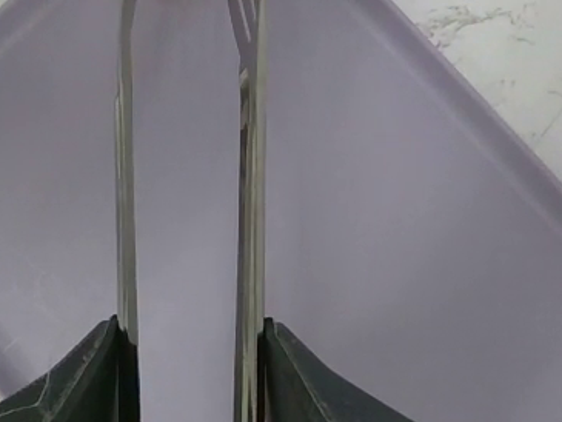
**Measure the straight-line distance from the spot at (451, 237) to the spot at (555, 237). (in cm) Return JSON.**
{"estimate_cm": 4.1}

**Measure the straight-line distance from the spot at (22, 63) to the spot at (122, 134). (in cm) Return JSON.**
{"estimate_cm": 5.3}

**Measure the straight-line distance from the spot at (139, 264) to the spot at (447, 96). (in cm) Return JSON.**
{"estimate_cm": 14.3}

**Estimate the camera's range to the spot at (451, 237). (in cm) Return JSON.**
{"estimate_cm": 25.3}

